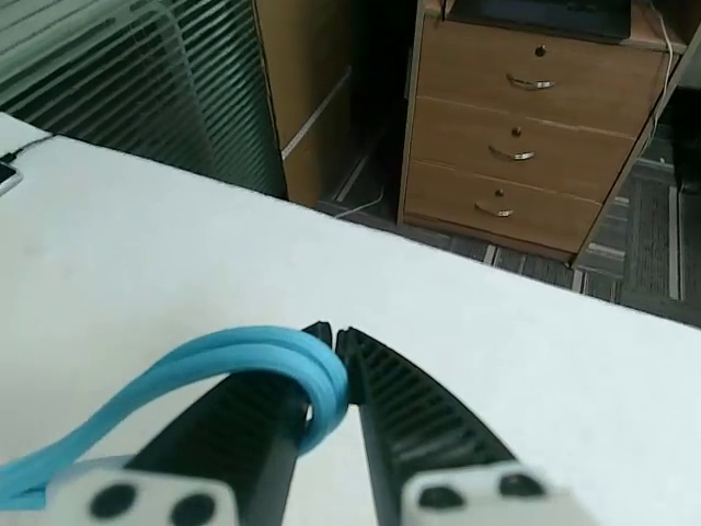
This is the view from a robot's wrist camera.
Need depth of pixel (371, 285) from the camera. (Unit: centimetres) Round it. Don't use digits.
Forty-six centimetres.
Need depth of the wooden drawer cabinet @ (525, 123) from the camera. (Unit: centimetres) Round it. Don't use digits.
One hundred thirty-three centimetres.
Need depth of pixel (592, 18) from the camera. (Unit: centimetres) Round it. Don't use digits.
One hundred sixteen centimetres.
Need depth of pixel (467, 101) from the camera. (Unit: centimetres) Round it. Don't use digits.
One hundred thirty-four centimetres.
